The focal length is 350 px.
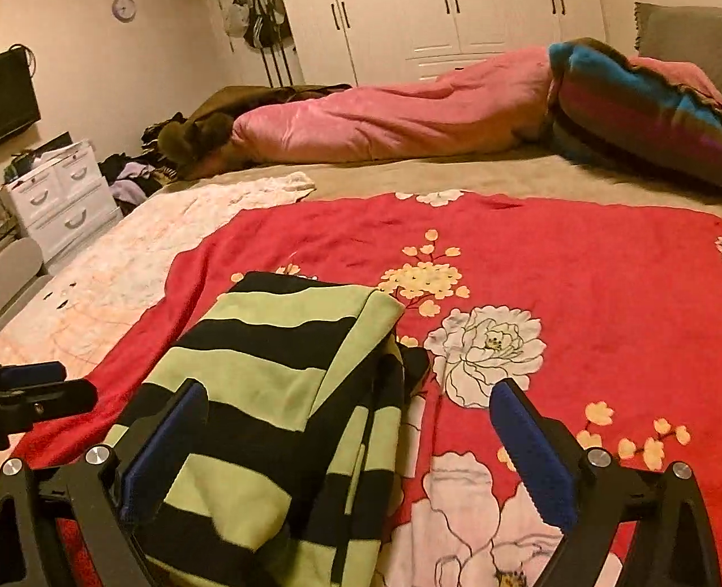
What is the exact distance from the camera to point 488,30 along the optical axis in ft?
5.864

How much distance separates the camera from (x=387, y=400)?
0.202m

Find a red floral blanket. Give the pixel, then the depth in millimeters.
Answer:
(601, 279), 299 millimeters

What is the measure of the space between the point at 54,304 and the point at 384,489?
735 millimetres

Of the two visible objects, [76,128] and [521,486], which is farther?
[76,128]

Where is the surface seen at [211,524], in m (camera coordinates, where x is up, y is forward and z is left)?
(-0.117, 0.135, 0.074)

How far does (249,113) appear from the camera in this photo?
3.082ft

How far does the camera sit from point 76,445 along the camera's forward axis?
22.4cm

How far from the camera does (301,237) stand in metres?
0.470

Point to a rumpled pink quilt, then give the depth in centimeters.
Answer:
(392, 120), 70.4 centimeters

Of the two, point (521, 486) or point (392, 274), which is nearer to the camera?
point (521, 486)

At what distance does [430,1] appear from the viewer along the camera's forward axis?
1727mm

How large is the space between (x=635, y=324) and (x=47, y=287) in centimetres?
107.9

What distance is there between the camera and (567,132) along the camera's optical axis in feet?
1.866

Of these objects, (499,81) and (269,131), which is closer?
(499,81)

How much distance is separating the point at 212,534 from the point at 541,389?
235 millimetres

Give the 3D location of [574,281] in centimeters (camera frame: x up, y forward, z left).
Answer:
(1.1, 30.8, -21.7)

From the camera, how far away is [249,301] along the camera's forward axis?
11.35 inches

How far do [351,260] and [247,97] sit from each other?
2.866 feet
